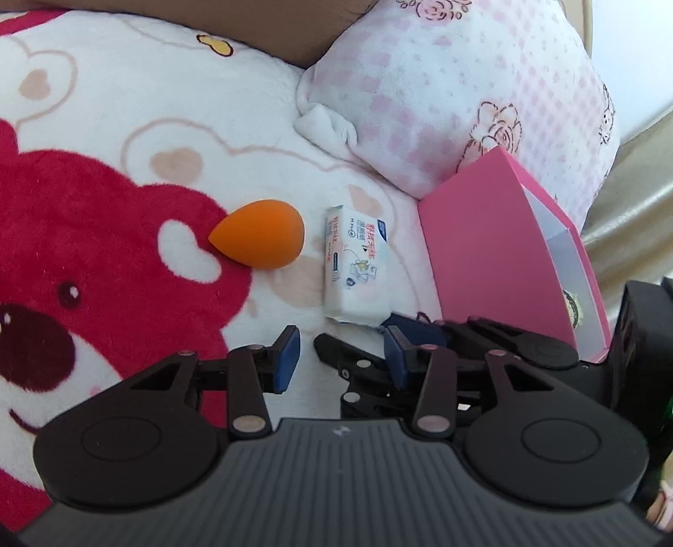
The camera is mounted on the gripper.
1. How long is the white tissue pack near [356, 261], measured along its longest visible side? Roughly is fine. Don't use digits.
Eight centimetres.
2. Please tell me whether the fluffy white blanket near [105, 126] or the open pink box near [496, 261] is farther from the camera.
The open pink box.
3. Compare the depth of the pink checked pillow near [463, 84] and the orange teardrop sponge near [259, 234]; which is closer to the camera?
The orange teardrop sponge.
